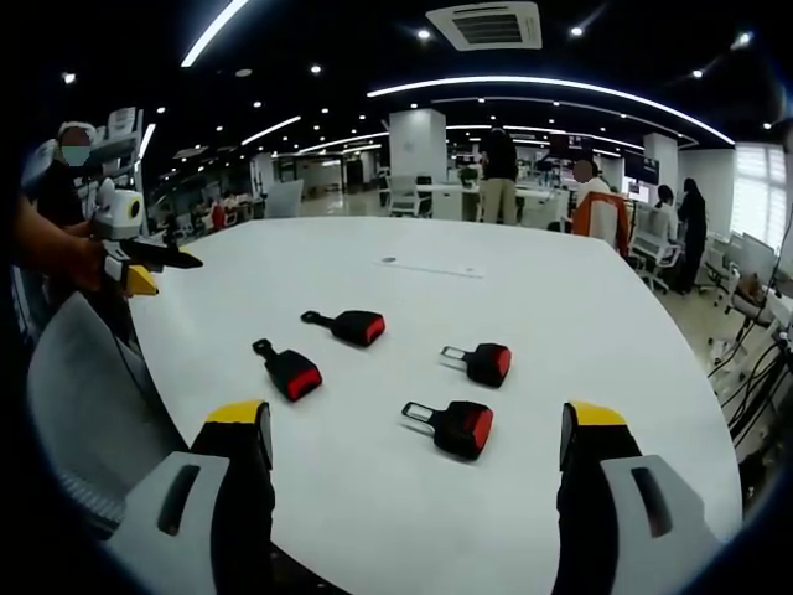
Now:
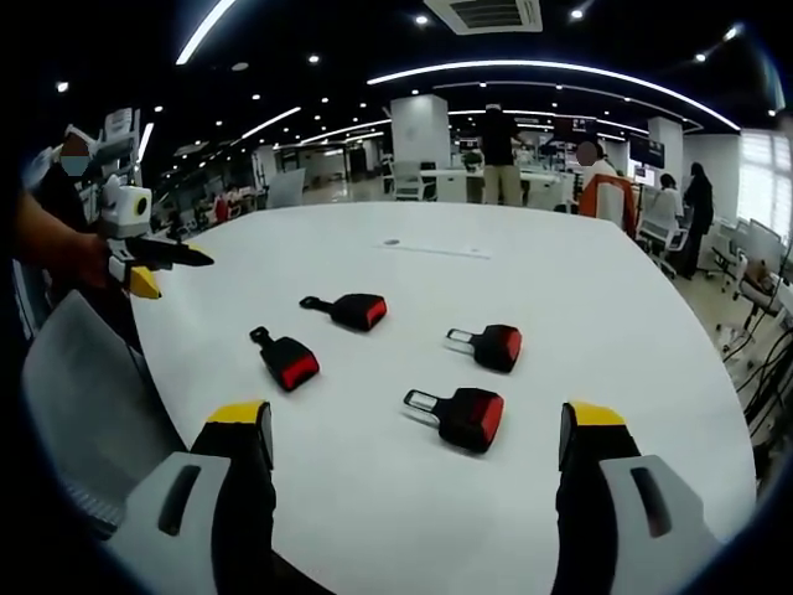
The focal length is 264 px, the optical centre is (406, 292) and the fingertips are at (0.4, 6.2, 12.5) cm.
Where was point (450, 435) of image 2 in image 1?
[445, 443]
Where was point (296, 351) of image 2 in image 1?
[300, 364]
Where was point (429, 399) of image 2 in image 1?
[425, 411]
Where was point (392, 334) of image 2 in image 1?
[390, 350]
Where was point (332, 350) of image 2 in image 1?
[333, 363]
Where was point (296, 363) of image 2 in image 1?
[300, 375]
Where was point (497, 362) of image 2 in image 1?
[488, 378]
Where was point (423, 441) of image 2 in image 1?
[419, 449]
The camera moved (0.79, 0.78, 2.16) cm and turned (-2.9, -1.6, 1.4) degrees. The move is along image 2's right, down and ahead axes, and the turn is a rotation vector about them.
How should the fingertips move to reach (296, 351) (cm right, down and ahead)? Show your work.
In image 1: (300, 364)
Lens distortion: small
Corrected for the turn = (300, 364) rotated by (2.9, 1.6, -1.4) degrees = (311, 352)
Shift in x = 311 - 296 = 15 px
Pixels from centre = 311 - 406 = -95 px
Depth = (focal length · move right - pixels from centre · move ahead) / shift = (264 · 0.79 - (-95) · 2.16) / 15 = (208.56 - (-205.2)) / 15 = 413.76 / 15 = 27.6 cm
Right of the camera ≈ -12.5 cm
Down from the camera ≈ 6.7 cm
From the fingertips = (right, down, depth) - fingertips = (-12.5, 6.7, 27.6) - (0.4, 6.2, 12.5) = (-12.9, 0.5, 15.1) cm
Between the fingers? no
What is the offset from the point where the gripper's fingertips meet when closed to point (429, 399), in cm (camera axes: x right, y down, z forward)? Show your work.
In image 1: (425, 411)
Lens distortion: small
Corrected for the turn = (425, 411) rotated by (2.9, 1.6, -1.4) degrees = (435, 395)
Shift in x = 435 - 429 = 6 px, too small to triangulate
Depth ≈ 23.4 cm
Right of the camera ≈ 2.2 cm
Down from the camera ≈ 10.2 cm
From the fingertips = (right, down, depth) - fingertips = (2.2, 10.2, 23.4) - (0.4, 6.2, 12.5) = (1.8, 4.0, 10.9) cm
Between the fingers? no
